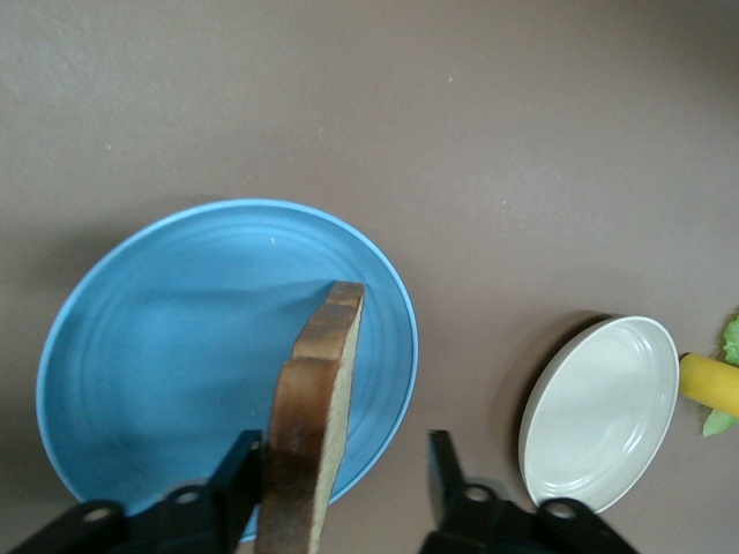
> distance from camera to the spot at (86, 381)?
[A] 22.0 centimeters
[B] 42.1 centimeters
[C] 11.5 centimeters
[A] 22.0 centimeters
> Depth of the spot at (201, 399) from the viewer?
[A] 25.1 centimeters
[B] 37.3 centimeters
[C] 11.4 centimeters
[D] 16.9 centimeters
[A] 25.1 centimeters
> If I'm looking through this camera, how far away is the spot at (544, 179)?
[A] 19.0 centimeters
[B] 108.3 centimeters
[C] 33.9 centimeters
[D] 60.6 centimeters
[C] 33.9 centimeters
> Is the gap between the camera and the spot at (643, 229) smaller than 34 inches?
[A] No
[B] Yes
[B] Yes
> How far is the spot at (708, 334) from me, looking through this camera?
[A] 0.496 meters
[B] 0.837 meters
[A] 0.496 meters
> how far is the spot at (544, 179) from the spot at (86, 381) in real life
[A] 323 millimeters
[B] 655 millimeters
[A] 323 millimeters
